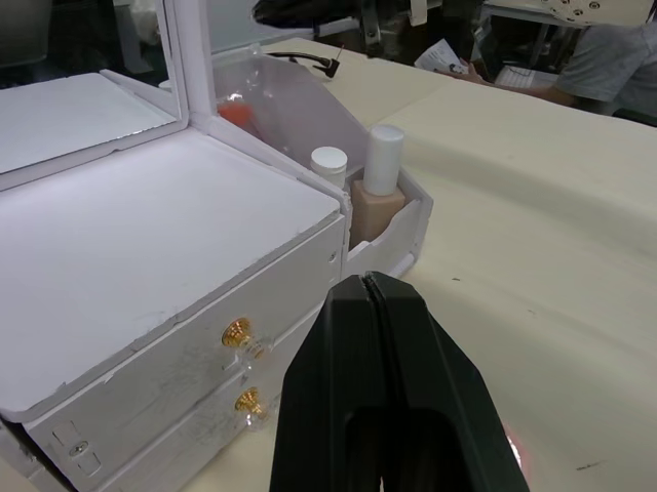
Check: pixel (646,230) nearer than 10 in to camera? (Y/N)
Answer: N
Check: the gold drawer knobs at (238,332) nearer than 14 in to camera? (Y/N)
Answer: Y
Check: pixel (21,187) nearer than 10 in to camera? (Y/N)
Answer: Y
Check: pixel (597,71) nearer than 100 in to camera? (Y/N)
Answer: Y
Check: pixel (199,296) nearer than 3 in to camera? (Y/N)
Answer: N
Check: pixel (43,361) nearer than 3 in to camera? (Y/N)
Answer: N
